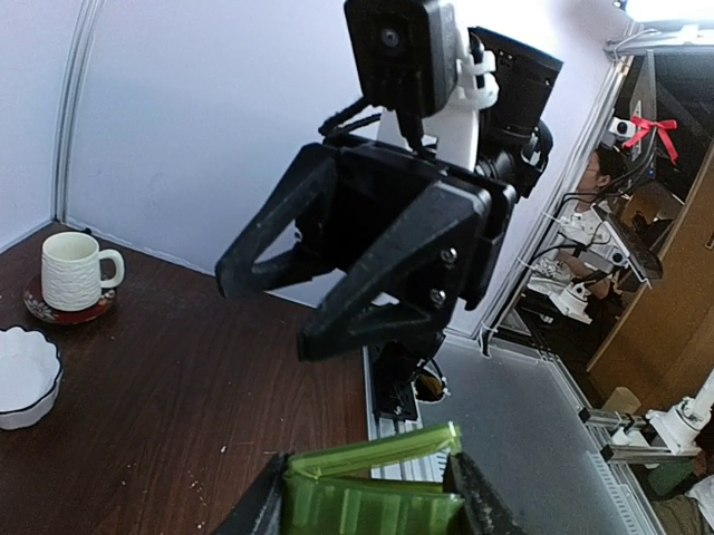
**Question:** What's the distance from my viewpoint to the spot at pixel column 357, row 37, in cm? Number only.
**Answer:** 11.8

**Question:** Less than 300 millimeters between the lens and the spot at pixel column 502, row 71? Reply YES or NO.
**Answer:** YES

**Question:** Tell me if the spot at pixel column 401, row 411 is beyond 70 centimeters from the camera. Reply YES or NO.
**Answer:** NO

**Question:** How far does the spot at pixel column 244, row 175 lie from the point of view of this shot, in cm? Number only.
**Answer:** 66.7

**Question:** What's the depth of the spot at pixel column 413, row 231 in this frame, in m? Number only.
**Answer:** 0.129

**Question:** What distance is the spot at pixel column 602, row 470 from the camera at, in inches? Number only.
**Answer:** 21.9

